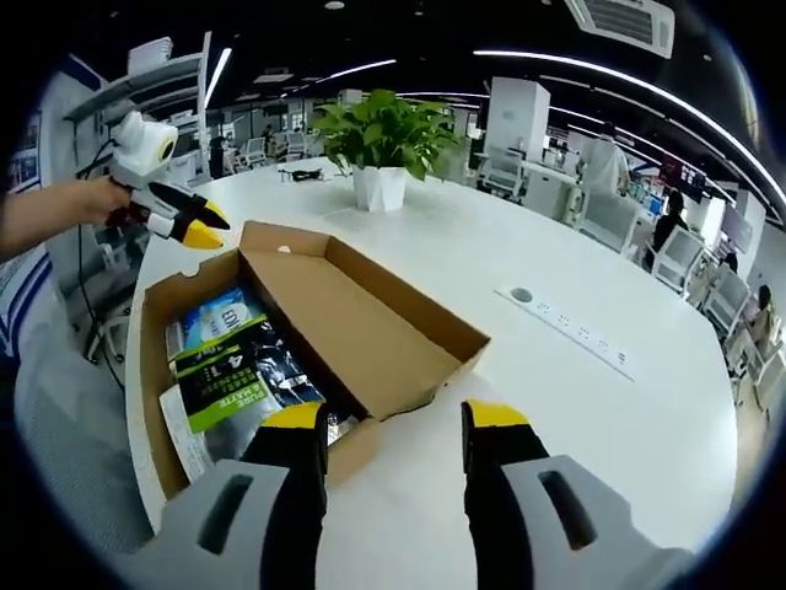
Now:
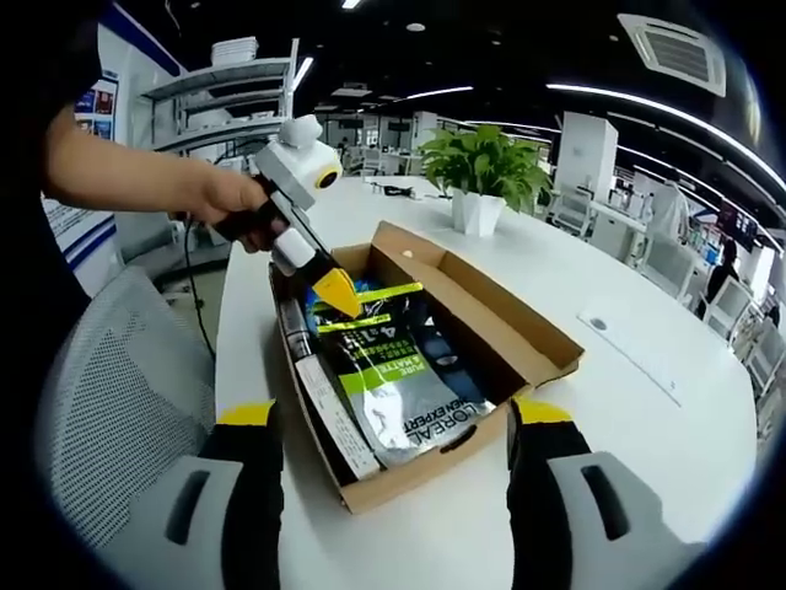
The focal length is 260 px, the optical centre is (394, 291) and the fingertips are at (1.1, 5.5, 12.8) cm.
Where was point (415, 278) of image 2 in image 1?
[271, 288]
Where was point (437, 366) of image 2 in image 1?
[279, 391]
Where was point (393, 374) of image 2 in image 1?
[231, 407]
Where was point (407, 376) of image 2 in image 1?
[244, 407]
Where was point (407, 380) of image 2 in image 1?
[244, 411]
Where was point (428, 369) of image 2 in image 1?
[267, 396]
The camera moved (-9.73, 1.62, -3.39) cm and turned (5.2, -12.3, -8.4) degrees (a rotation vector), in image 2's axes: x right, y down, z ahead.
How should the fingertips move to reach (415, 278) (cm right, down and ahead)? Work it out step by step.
In image 1: (271, 288)
Lens distortion: too large to triangulate
Depth by eye ≈ 30.0 cm
Right of the camera = (x - centre x) * depth / focal length = (415 - 394) * 30.0 / 260 = 2.4 cm
Down from the camera = (y - centre y) * depth / focal length = (278 - 291) * 30.0 / 260 = -1.5 cm
Offset = (right, down, depth) - fingertips = (2.4, -1.5, 30.0) - (1.1, 5.5, 12.8) = (1.3, -7.0, 17.2) cm
Between the fingers? no
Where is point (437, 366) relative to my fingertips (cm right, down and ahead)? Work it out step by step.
In image 1: (279, 391)
Lens distortion: too large to triangulate
Depth by eye ≈ 22.0 cm
Right of the camera ≈ 3.8 cm
Down from the camera ≈ 6.6 cm
Offset = (right, down, depth) - fingertips = (3.8, 6.6, 22.0) - (1.1, 5.5, 12.8) = (2.7, 1.1, 9.2) cm
Between the fingers? no
